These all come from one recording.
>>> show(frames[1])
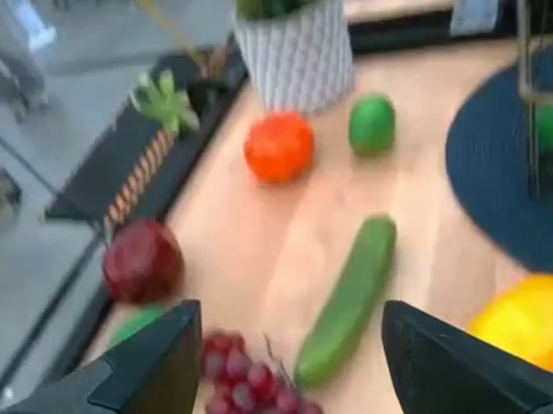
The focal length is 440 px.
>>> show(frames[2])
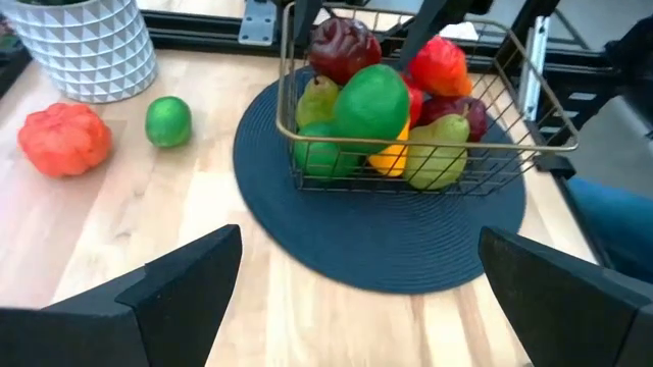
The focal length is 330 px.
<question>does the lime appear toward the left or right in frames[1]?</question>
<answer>right</answer>
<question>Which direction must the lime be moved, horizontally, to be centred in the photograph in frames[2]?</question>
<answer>right</answer>
